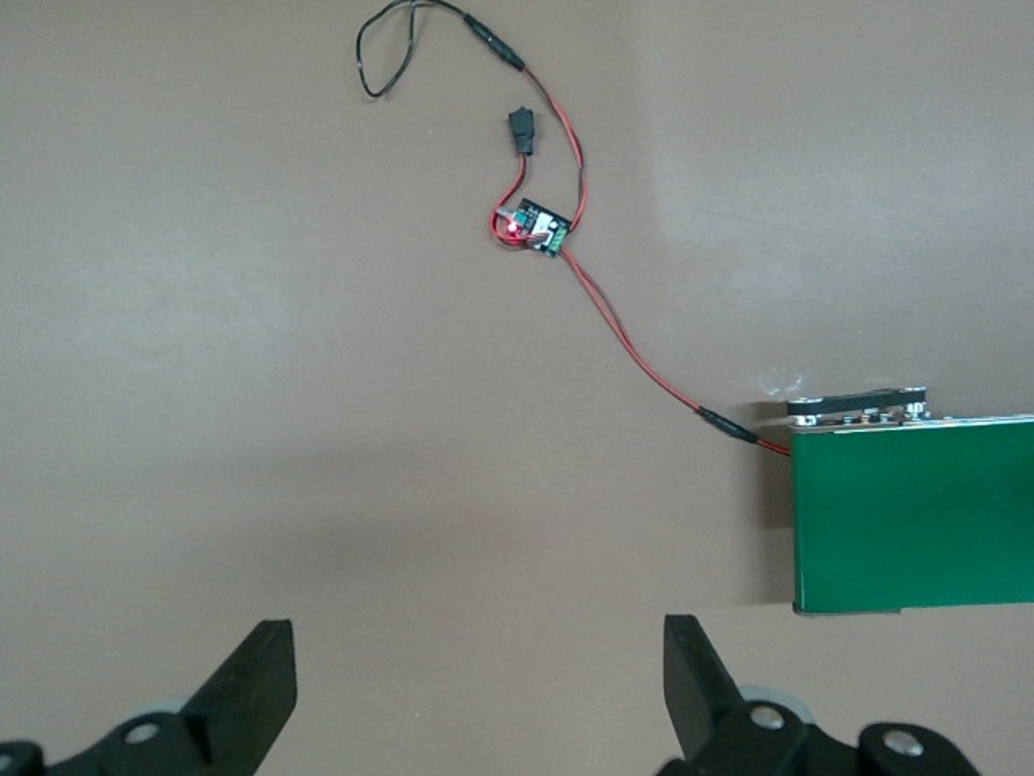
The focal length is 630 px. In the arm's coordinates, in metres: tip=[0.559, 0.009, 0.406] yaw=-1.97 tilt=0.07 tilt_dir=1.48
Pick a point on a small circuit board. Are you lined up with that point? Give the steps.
Small circuit board: pixel (540, 225)
Where the gripper would land: (543, 412)
Gap right in the picture ≈ 0.000 m
Gap up in the picture ≈ 0.167 m
Picture right, in the arm's axes = (cos(yaw), sin(yaw)) = (cos(-1.97), sin(-1.97)) = (-0.389, -0.921)
Picture up, in the arm's axes = (-sin(yaw), cos(yaw)) = (0.921, -0.389)
Move = gap right × picture right + gap up × picture up = 0.000 × (-0.389, -0.921) + 0.167 × (0.921, -0.389) = (0.154, -0.065) m
New position = tip + move = (0.559, 0.009) + (0.154, -0.065) = (0.713, -0.056) m
Distance to move = √(0.154² + (-0.065)²) = 0.167 m
Lined up (within 0.02 m)? 0.167 ≥ 0.02, so no
